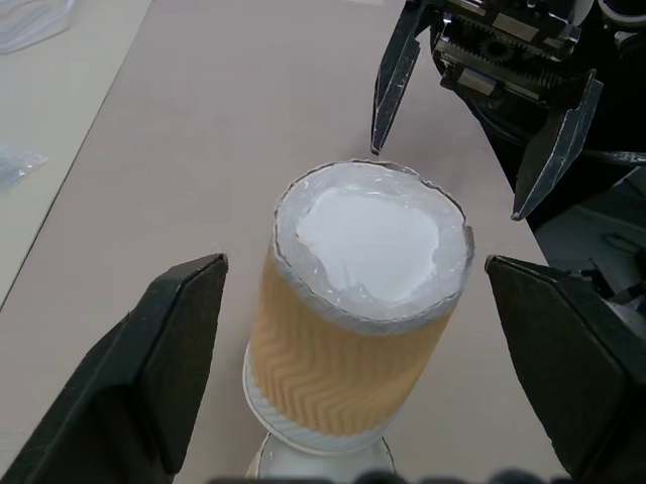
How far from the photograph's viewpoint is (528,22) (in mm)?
167

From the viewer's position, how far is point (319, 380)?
0.107 meters

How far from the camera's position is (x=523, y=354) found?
84mm

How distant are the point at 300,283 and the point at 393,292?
0.022m

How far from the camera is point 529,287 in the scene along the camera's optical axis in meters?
0.084

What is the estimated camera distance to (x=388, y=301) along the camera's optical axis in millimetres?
92

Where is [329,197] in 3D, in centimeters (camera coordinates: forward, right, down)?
(10.9, 0.2, -1.2)

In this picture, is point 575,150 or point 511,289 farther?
point 575,150

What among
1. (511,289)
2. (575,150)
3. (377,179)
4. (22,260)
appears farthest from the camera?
(22,260)

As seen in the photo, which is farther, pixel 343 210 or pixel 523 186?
pixel 523 186

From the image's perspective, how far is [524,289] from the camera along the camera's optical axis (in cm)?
8.5

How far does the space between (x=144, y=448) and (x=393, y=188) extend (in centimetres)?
8.3

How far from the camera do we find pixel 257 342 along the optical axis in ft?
0.393

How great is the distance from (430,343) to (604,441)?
47 millimetres

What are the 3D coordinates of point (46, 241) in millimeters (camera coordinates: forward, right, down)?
(276, -194, 1)

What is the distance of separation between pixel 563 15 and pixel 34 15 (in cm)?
55.5

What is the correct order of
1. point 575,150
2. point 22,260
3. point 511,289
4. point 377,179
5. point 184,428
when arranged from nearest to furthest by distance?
point 184,428 → point 511,289 → point 377,179 → point 575,150 → point 22,260

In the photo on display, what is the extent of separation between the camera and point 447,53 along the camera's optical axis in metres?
0.200

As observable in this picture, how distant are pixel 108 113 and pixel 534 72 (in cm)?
35.4

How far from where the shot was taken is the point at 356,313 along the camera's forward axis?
89 mm

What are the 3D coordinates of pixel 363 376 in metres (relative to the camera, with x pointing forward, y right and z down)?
(0.103, 0.011, 0.036)

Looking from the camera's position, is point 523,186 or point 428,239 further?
point 523,186
